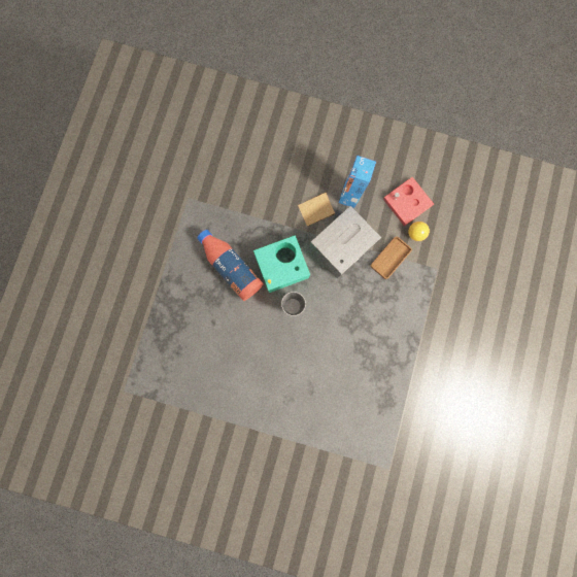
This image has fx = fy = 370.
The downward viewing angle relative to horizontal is 83 deg.
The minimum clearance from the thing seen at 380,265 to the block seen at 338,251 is 1 inch.
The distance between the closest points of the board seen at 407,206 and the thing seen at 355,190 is 2 inches.
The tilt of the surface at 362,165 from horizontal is 0 deg.
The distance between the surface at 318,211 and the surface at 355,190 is 4 inches.
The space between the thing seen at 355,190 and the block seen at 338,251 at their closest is 1 inch.
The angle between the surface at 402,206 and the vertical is 90 deg.
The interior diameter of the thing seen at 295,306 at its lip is 2 inches.
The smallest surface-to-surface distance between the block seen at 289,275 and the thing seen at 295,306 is 1 inch.
